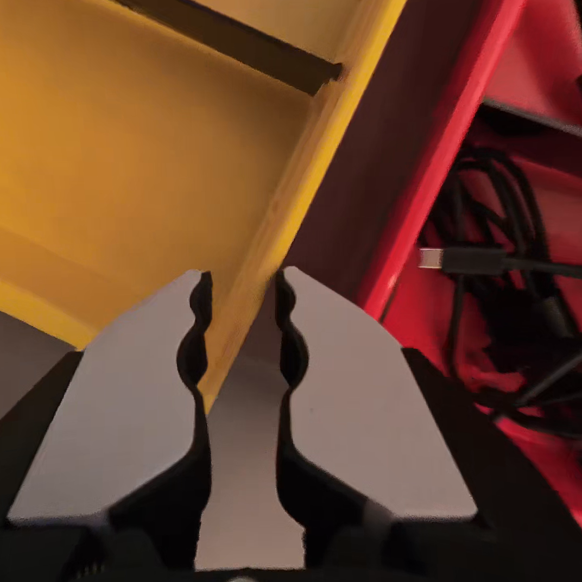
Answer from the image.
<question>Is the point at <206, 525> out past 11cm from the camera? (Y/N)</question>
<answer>Y</answer>
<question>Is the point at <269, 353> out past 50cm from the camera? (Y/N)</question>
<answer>N</answer>
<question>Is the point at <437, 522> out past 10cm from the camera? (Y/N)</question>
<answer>N</answer>
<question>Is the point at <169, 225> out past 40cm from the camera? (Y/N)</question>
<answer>N</answer>
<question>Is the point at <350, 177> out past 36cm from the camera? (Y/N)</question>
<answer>N</answer>
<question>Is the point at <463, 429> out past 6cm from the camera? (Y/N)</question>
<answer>Y</answer>
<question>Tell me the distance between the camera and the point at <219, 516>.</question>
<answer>28.1cm</answer>
